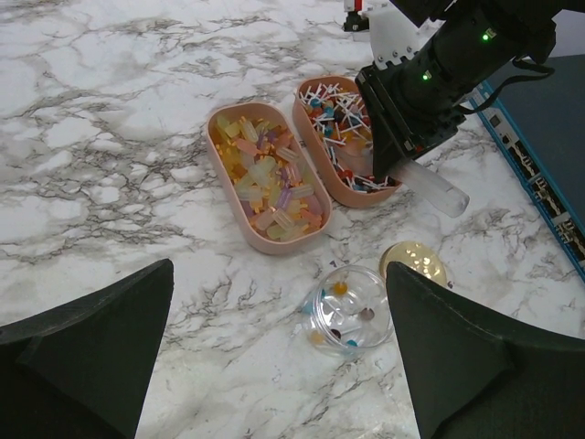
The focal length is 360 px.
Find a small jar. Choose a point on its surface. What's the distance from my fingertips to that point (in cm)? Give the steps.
Where the fingertips would meet: pixel (279, 269), depth ≈ 14.9 cm
Small jar: pixel (348, 319), depth ≈ 39.8 cm
Ahead = object depth - fingertip depth = 39.8 - 14.9 = 24.9 cm
Right of the fingertips ≈ 6.6 cm
Down from the fingertips ≈ 8.7 cm
Total distance = sqrt(ahead^2 + right^2 + down^2) = sqrt(24.9^2 + 6.6^2 + 8.7^2) = 27.2 cm
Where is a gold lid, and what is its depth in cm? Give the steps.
Location: (415, 255)
Edges: (381, 257), (444, 266)
Size in the image = sqrt((444 - 381)^2 + (266 - 257)^2) = 64 px
True size ≈ 8.0 cm
Depth = focal length * true size / size in the image = 360 * 8.0 / 64 = 45.0 cm
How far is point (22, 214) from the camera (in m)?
0.371
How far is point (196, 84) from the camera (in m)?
0.495
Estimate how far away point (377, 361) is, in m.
0.386
